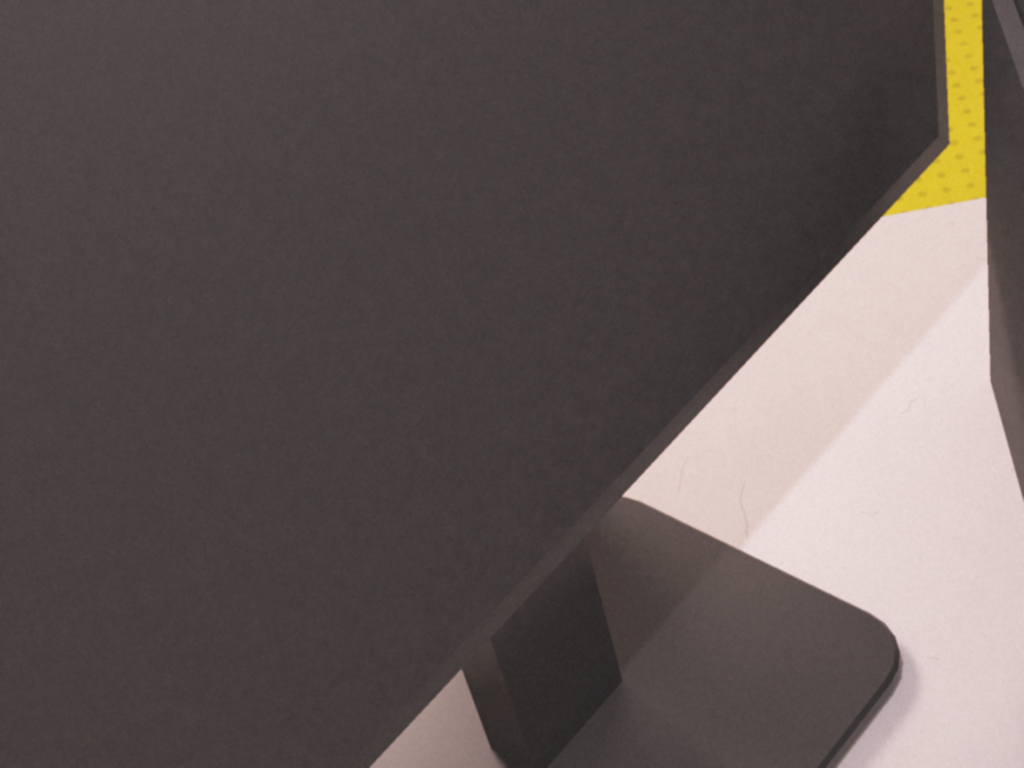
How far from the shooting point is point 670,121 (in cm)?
60.2

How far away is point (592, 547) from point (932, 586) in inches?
5.73

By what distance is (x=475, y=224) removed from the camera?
1.778 feet

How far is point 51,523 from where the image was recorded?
455mm

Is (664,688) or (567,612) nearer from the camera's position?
(567,612)

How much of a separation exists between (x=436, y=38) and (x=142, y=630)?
7.16 inches

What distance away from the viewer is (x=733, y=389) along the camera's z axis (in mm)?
855

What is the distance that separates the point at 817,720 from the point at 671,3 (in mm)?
291

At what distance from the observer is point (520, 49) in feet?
1.74

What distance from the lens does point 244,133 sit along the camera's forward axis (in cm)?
45.8

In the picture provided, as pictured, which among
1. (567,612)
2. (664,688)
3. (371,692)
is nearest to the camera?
(371,692)

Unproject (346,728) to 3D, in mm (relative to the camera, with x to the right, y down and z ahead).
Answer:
(-53, 111, 583)

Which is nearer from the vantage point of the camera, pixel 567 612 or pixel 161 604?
pixel 161 604

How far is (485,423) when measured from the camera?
0.58 meters

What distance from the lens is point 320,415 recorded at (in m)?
0.52

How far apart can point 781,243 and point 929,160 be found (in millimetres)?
110

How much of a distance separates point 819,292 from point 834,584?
183 millimetres

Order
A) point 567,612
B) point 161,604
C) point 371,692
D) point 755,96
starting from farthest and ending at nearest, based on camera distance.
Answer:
point 567,612, point 755,96, point 371,692, point 161,604

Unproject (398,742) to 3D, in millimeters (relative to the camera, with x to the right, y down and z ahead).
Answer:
(-46, 146, 737)

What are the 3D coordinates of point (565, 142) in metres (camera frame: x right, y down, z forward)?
(0.017, -0.075, 0.562)

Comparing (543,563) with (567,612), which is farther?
(567,612)

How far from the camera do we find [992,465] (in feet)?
2.59

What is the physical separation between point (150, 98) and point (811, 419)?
0.47 m
